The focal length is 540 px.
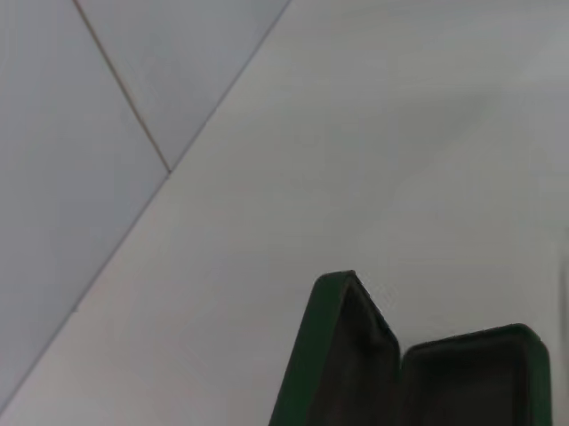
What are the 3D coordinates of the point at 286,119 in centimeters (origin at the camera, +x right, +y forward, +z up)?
(0.7, 46.7, 8.3)

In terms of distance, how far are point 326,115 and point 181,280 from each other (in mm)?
187

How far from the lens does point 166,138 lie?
44.9 cm

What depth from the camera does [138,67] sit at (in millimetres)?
414

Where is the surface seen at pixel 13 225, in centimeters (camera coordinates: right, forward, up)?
(-16.3, 33.6, -0.7)

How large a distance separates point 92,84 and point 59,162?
61mm

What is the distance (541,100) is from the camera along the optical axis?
1.281ft

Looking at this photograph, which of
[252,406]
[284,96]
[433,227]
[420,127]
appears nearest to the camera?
[252,406]

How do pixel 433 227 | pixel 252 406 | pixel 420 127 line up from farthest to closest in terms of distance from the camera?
pixel 420 127, pixel 433 227, pixel 252 406

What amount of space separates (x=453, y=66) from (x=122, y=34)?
0.858 feet

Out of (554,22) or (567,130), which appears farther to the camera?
(554,22)

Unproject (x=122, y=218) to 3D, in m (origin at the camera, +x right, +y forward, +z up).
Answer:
(-0.119, 0.414, -0.003)

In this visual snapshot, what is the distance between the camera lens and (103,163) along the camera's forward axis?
1.299ft

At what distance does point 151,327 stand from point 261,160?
162mm

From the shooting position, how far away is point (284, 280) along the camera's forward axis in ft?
1.10

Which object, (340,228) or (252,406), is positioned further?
(340,228)

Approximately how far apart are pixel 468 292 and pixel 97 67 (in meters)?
0.28

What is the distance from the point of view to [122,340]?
34.1 cm

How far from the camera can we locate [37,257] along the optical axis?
35.4cm

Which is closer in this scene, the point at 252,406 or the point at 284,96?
the point at 252,406

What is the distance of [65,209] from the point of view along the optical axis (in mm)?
370

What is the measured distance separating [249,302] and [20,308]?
14.6cm

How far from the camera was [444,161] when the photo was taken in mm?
374
